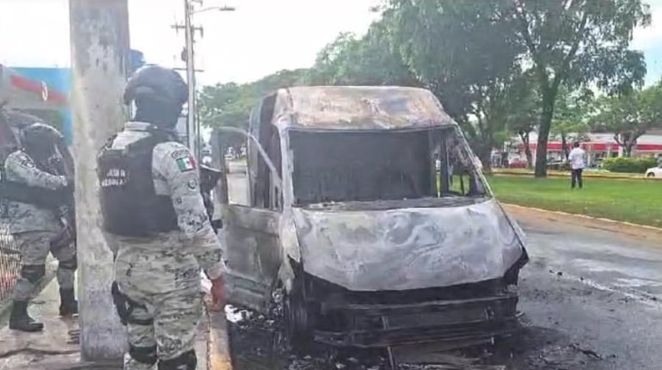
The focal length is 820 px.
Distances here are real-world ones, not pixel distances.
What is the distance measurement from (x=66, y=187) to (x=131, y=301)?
2.52 meters

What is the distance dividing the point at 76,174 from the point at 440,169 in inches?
145

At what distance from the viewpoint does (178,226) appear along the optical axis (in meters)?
3.73

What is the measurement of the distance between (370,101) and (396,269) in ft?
6.89

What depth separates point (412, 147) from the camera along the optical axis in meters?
7.65

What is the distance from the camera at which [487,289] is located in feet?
19.0

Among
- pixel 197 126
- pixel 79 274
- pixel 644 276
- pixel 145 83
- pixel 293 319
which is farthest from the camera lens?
pixel 197 126

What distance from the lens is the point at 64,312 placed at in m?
6.59

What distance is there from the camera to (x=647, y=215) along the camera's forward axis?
1562 cm

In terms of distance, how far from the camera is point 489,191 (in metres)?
6.79

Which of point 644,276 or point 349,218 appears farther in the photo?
point 644,276

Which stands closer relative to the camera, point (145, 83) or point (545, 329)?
point (145, 83)

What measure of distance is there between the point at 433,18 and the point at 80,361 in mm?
25737

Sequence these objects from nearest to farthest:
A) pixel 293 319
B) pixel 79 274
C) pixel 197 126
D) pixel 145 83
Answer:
1. pixel 145 83
2. pixel 79 274
3. pixel 293 319
4. pixel 197 126

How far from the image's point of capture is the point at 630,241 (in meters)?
13.0

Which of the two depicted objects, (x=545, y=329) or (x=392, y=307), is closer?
(x=392, y=307)

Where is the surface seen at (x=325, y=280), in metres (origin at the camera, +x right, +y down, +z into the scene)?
(-0.04, 0.64, 5.52)

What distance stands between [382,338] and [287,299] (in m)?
0.85

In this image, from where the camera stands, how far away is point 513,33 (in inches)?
1193

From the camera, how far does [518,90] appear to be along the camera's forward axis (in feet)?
113

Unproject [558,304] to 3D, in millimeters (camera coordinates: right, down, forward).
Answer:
(2186, 1145, 7914)

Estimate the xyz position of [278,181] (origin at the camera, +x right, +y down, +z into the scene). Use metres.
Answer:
(-0.43, -0.03, 6.71)

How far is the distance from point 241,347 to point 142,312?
2.57 metres
